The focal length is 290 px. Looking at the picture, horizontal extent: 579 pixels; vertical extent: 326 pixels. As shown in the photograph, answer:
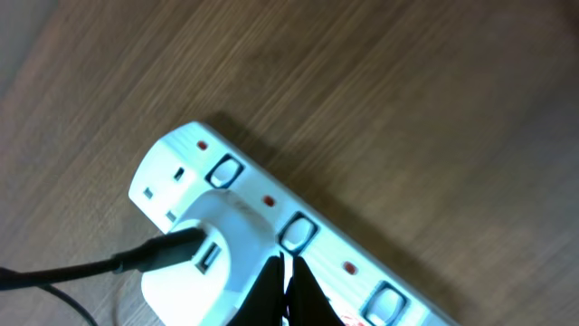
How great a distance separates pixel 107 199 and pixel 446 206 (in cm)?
23.4

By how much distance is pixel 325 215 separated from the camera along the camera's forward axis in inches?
6.77

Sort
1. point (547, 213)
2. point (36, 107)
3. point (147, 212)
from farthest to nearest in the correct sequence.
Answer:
point (36, 107)
point (147, 212)
point (547, 213)

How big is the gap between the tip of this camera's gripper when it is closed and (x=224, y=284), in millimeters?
42

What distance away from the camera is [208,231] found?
0.418 ft

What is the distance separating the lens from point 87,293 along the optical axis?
22.5cm

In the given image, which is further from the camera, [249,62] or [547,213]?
[249,62]

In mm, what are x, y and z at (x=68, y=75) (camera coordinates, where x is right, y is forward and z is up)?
(-187, 248, 74)

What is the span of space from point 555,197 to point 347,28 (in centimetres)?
13.9

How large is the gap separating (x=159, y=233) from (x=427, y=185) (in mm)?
177

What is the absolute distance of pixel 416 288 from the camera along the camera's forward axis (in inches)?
6.06

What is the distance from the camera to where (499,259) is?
144 millimetres

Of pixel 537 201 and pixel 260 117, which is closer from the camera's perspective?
pixel 537 201

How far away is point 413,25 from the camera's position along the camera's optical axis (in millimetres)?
164

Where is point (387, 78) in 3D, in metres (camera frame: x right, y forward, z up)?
(0.058, 0.167, 0.048)

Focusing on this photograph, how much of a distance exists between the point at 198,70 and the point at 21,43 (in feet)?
0.624

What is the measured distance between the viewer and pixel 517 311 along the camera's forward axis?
0.140 meters

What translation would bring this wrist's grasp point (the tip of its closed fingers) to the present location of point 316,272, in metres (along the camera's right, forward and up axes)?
(0.015, 0.052, -0.020)

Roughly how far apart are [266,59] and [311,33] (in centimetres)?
3.3

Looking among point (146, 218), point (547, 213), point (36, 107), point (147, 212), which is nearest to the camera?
point (547, 213)

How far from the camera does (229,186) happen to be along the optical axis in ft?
0.550

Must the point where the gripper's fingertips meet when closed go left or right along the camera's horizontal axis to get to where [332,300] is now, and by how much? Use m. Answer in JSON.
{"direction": "right", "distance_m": 0.022}

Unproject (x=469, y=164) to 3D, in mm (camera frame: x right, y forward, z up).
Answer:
(94, 151, -1)

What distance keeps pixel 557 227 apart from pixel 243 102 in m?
0.181

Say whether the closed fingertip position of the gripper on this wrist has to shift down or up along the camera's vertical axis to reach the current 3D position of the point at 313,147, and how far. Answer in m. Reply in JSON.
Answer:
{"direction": "up", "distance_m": 0.044}

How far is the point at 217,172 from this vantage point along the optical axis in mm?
168

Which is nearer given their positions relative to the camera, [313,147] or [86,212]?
[313,147]
